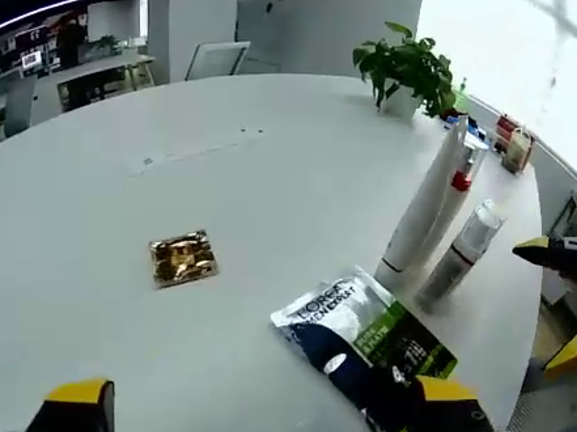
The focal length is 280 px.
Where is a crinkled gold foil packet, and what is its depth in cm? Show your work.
Pixel: (183, 258)
Edge pixels: (153, 266), (212, 251)
Span in pixels = √((212 - 153)² + (266 - 251)²) = 61 px
Actual span ≈ 6.3 cm
Depth = focal length · actual span / span in pixels = 280 · 6.3 / 61 = 28.9 cm
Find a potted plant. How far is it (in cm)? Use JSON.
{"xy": [407, 75], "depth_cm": 60.1}
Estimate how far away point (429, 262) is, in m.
0.30
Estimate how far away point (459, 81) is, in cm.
142.0
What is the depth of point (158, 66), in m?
2.16
